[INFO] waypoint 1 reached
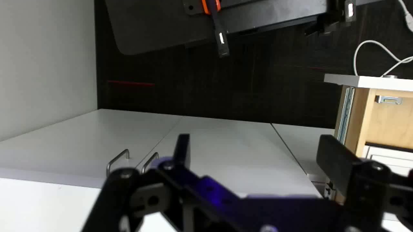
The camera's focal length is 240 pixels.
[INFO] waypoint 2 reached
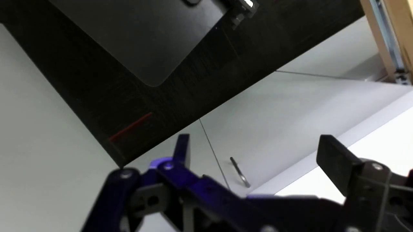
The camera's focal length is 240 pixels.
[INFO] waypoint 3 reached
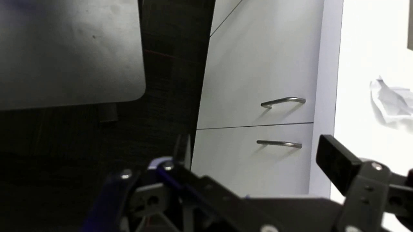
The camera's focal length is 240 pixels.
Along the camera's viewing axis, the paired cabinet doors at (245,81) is 26.7 inches out.
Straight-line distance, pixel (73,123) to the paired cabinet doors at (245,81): 33.2 inches.
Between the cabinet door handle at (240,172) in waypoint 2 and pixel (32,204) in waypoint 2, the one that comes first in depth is the cabinet door handle at (240,172) in waypoint 2.
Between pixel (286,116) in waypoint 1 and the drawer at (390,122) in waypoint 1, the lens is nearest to the drawer at (390,122) in waypoint 1.
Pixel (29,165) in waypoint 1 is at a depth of 22.7 inches.
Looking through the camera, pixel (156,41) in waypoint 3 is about 48.3 inches away.
